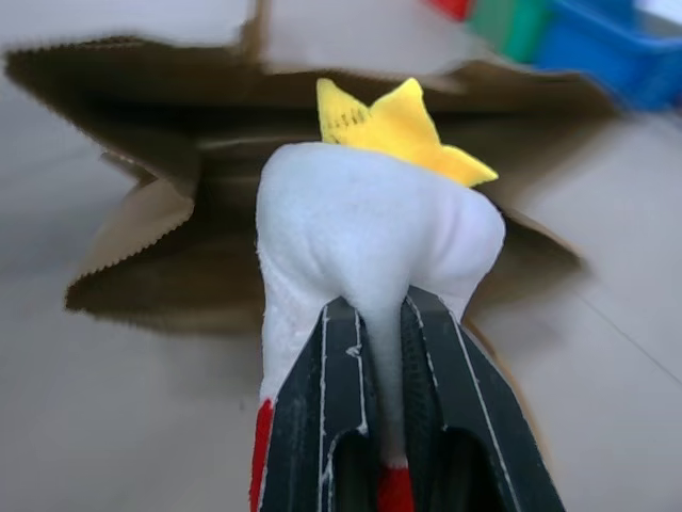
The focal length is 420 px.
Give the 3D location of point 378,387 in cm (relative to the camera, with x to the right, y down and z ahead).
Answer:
(0.8, 2.5, 7.8)

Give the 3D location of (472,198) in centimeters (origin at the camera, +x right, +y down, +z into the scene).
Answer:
(3.6, -1.5, 11.1)

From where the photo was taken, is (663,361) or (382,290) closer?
(382,290)

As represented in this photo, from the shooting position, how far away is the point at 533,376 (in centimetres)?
18.6

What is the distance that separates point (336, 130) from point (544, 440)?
5.71 inches

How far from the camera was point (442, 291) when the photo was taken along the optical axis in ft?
0.323

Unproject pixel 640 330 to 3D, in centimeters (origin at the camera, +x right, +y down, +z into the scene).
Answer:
(15.4, 3.7, 21.0)

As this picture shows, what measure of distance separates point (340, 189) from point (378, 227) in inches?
0.54

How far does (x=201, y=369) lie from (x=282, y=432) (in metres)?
0.114

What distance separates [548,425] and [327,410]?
15.0 cm

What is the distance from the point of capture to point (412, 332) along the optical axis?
0.075 metres

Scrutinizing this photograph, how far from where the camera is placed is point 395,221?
9.1 centimetres

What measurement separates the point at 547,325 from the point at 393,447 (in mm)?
158

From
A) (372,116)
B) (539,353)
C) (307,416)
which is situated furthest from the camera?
(539,353)

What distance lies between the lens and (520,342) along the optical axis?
196 mm

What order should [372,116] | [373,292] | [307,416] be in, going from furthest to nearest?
1. [372,116]
2. [373,292]
3. [307,416]

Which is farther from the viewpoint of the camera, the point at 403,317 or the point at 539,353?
the point at 539,353

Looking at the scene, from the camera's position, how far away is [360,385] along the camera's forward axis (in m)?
0.063

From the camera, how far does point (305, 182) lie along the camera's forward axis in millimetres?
100

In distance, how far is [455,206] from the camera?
0.104m

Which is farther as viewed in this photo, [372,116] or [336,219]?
[372,116]

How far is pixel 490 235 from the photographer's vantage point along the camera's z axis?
11.0 centimetres
